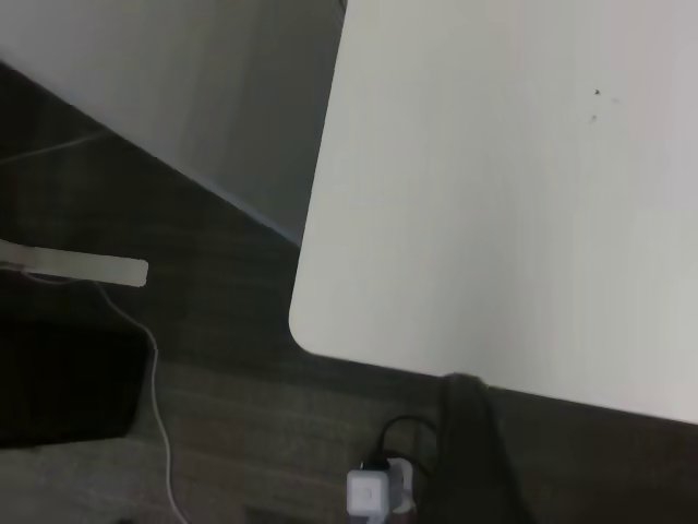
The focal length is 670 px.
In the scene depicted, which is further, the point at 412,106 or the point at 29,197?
the point at 29,197

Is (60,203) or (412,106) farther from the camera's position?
(60,203)

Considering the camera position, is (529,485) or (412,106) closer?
(412,106)

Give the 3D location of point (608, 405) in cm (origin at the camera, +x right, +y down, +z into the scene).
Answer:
(17.9, 9.7, 48.0)

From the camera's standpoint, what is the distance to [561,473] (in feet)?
4.389

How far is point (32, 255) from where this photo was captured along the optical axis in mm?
1854

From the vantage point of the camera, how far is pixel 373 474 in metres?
1.371

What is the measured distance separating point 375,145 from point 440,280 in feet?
0.427

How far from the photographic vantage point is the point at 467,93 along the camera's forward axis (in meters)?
0.554

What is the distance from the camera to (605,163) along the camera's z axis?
51.1cm

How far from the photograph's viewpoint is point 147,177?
1.797 meters

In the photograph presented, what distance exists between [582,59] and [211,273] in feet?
4.197

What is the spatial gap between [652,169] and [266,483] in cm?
125.3

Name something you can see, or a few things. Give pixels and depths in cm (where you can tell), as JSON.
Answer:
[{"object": "white cable", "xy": [154, 370]}, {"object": "white plug", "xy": [371, 495], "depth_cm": 135.9}]

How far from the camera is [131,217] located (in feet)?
5.870

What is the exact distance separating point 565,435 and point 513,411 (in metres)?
0.109

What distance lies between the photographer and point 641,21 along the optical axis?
523 millimetres

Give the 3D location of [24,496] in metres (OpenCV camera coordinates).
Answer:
(-0.848, 0.579, 1.724)
